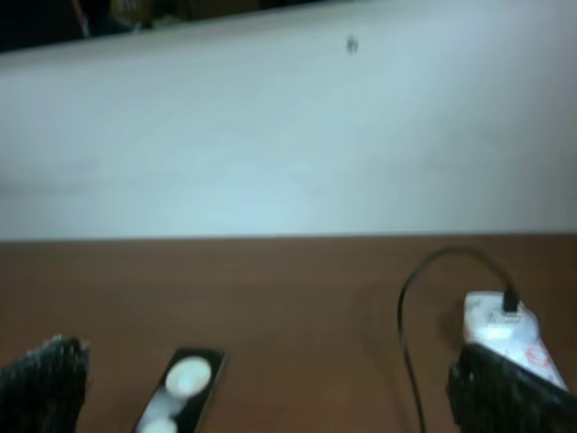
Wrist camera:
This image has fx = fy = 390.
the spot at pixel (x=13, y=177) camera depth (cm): 81
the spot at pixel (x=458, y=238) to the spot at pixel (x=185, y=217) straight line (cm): 51
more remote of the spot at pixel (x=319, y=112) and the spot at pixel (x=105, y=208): spot at pixel (x=105, y=208)
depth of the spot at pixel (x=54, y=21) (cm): 70
